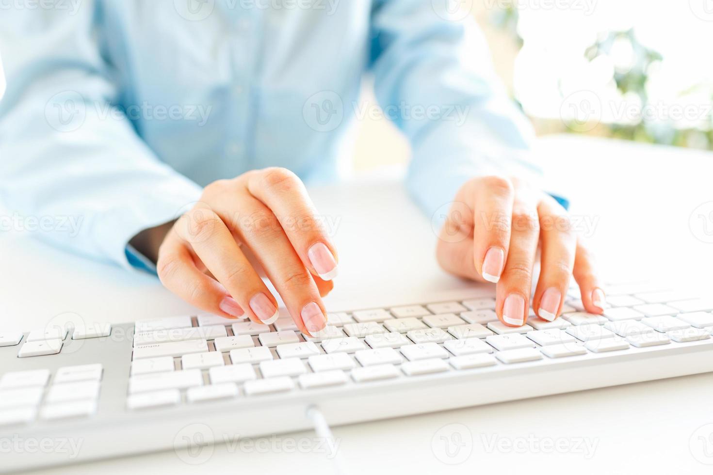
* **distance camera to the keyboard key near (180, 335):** 37.9 centimetres.
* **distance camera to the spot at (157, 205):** 49.6 centimetres.
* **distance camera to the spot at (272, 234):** 41.4 centimetres.
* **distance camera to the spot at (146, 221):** 49.0 centimetres.
